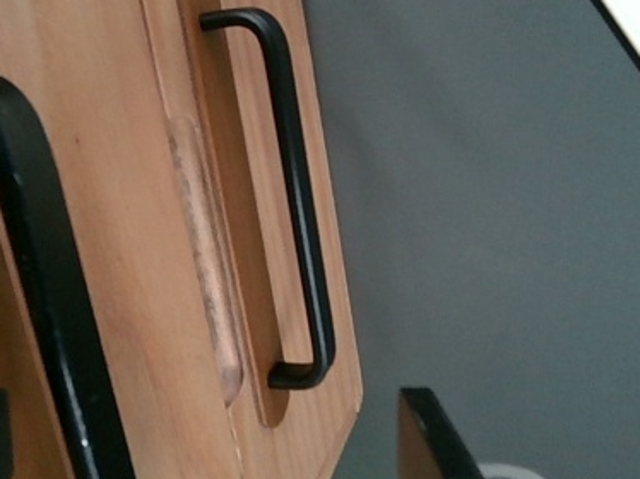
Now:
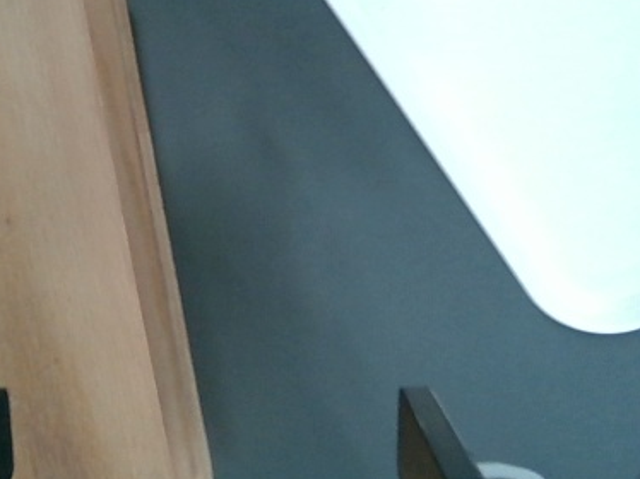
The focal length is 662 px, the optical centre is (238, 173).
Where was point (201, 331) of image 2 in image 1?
[357, 245]
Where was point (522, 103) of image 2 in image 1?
out of view
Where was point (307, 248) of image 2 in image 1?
[481, 159]
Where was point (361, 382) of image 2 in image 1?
[532, 292]
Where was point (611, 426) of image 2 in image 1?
out of view
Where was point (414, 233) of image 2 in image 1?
[604, 140]
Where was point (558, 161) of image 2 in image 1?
out of view
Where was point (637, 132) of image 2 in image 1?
out of view
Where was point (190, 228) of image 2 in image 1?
[350, 142]
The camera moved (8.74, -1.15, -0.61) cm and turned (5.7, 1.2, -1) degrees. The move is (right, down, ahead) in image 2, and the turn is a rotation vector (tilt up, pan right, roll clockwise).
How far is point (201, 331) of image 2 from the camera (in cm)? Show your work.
Same point in image 1: (357, 245)
Lens distortion: small
Without the rotation = (357, 245) rotated by (-5.7, -1.2, 1) degrees = (343, 314)
Shift in x = 343 - 201 = 142 px
Pixels from centre = 343 - 238 = 105 px
Depth = (focal length · move right - pixels from centre · move ahead) / shift = (662 · 8.74 - 105 · (-0.61)) / 142 = (5785.88 - (-64.05)) / 142 = 5849.93 / 142 = 41.2 cm
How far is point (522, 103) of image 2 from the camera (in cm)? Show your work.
Same point in image 1: out of view, so can't triangulate
Depth ≈ 30.8 cm
